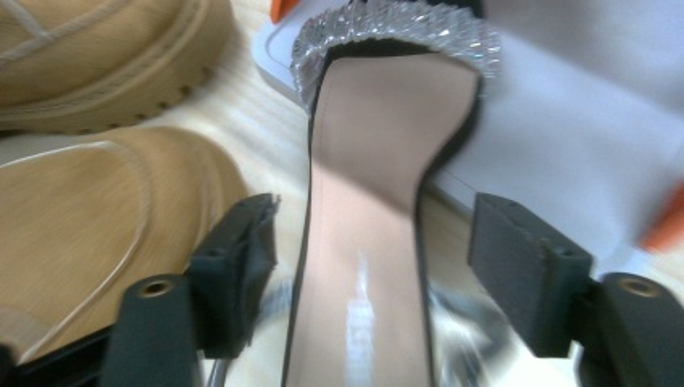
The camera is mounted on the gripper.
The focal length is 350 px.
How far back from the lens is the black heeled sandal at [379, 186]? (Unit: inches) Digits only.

5.6

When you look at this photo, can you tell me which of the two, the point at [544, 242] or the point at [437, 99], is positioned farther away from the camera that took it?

point at [437, 99]

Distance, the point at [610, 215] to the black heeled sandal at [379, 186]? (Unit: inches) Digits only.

4.4

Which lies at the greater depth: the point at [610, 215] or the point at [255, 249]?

point at [610, 215]

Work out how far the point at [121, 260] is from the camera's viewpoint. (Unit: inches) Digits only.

5.1

